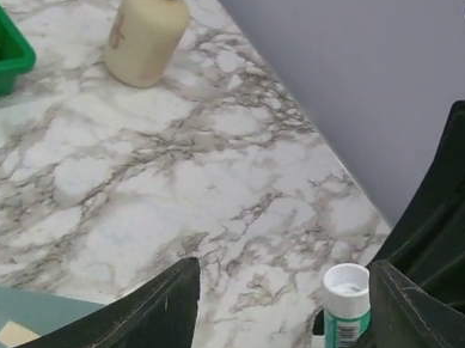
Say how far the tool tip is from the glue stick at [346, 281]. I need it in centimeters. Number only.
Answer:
4.5
